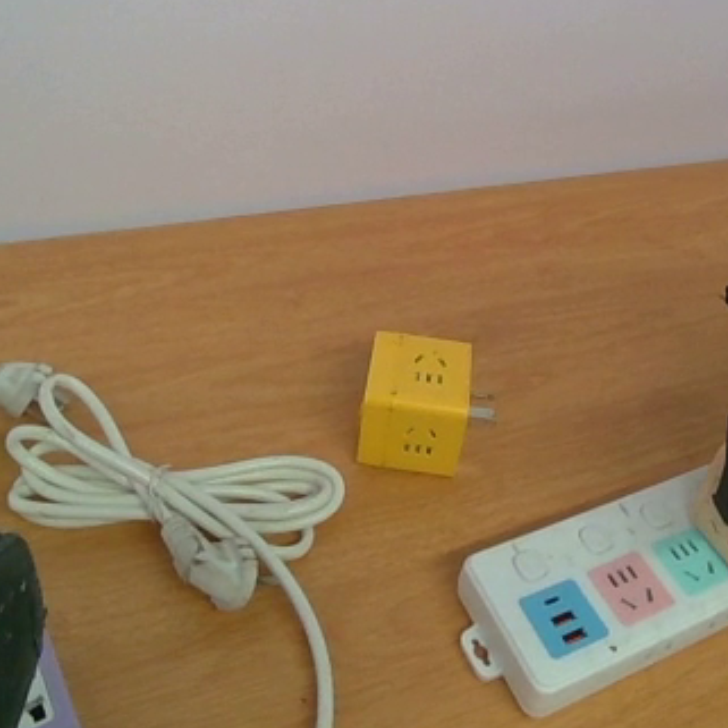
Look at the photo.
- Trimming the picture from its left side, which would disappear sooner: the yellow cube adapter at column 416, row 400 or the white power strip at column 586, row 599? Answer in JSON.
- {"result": "the yellow cube adapter"}
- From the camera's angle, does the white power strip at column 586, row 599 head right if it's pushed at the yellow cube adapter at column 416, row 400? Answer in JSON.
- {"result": "no"}
